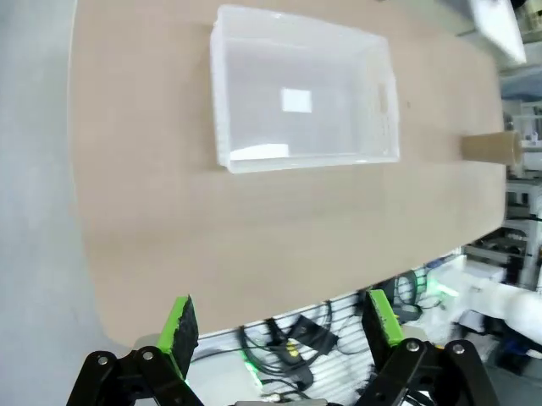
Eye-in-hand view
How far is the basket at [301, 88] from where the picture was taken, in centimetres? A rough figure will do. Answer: Somewhere near 46 centimetres.
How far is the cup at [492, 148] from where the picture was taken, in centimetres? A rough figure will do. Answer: Somewhere near 59 centimetres.
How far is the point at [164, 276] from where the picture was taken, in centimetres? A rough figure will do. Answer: Somewhere near 40 centimetres.
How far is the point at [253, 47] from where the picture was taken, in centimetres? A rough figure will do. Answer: Somewhere near 42 centimetres.
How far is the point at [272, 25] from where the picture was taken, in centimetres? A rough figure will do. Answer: Somewhere near 38 centimetres.
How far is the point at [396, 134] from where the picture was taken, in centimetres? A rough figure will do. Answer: Somewhere near 46 centimetres.
